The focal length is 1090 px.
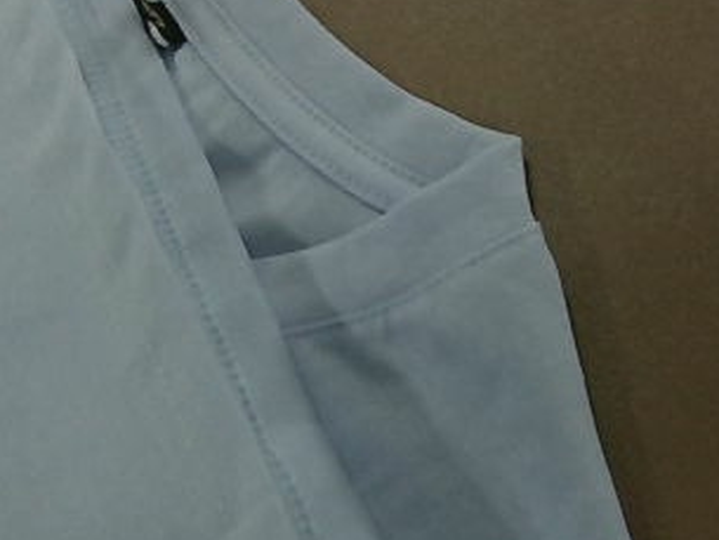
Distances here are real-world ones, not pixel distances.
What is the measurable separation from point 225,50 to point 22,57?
2.14 inches

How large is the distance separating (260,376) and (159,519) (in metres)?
0.033

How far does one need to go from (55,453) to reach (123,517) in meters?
0.022

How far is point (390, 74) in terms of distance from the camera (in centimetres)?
23.3

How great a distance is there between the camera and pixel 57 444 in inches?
8.81

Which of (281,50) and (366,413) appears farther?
(281,50)

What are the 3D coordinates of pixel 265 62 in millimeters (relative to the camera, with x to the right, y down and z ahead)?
(-21, -47, 243)

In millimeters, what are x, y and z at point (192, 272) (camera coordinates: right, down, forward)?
(-35, 0, 227)

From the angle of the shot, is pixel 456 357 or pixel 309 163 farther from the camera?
pixel 309 163

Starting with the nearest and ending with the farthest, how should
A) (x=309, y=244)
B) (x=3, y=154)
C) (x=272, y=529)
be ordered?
(x=272, y=529) → (x=309, y=244) → (x=3, y=154)

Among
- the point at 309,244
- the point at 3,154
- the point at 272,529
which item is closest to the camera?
the point at 272,529

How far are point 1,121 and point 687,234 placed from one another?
16.0 centimetres

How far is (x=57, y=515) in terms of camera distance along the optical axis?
0.219 metres

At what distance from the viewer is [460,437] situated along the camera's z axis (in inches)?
7.88

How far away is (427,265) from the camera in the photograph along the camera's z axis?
0.211 meters

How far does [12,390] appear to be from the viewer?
0.763ft

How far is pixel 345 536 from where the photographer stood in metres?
0.197

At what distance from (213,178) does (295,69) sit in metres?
0.031

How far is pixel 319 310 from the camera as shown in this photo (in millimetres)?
218

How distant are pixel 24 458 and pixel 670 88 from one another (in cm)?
15.0

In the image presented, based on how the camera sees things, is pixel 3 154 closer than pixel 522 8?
No

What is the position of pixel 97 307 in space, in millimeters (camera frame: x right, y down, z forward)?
(-56, 8, 231)

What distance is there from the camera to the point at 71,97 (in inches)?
10.00
